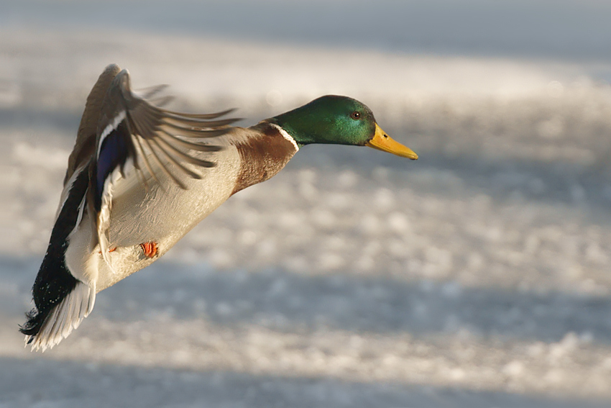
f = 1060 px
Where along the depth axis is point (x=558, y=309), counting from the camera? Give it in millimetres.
roughly 1641 millimetres
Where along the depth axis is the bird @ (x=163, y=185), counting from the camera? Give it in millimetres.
roughly 1148 millimetres
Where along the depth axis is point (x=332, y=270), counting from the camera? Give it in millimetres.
roughly 1714 millimetres
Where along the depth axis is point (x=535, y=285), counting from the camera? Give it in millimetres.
roughly 1689 millimetres
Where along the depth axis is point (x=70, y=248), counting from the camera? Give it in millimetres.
roughly 1188 millimetres
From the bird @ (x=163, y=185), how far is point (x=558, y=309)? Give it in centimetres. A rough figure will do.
roughly 76 centimetres
